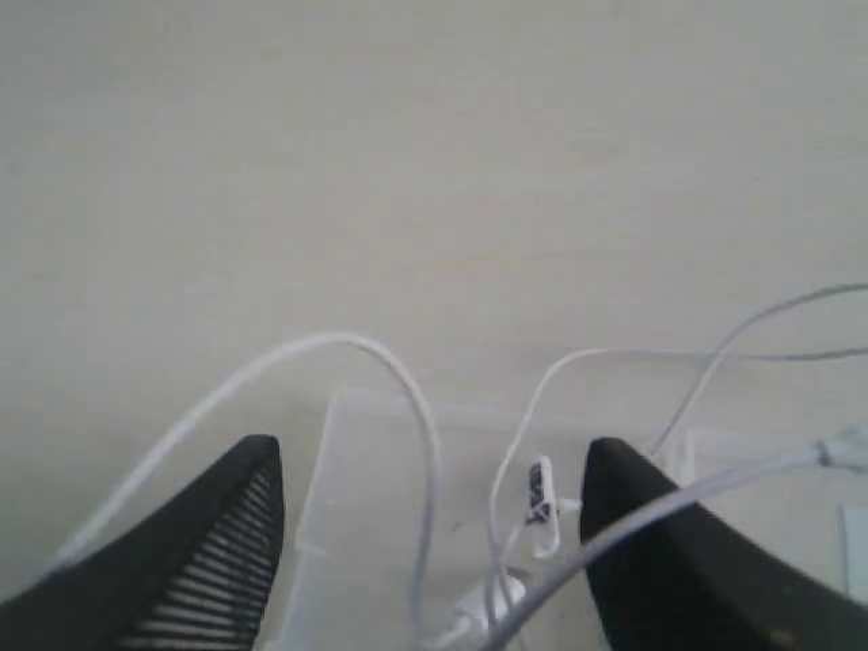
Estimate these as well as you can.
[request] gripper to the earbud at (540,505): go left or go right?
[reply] Right
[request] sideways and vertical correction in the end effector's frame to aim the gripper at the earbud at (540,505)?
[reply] Right by 30 mm, down by 43 mm
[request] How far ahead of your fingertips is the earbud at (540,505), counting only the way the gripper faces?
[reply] Approx. 48 mm
